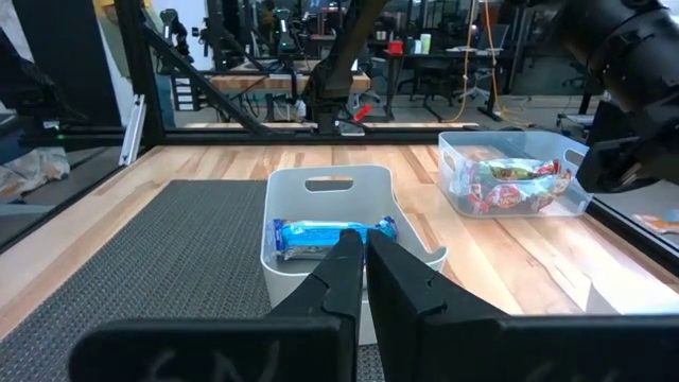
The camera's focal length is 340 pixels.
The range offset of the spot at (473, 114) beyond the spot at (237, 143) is 109.4 inches.
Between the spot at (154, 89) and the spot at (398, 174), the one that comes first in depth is the spot at (398, 174).
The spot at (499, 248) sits 15.7 inches from the camera.
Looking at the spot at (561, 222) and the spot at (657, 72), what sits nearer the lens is the spot at (657, 72).
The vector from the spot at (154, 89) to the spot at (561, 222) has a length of 29.9 inches.
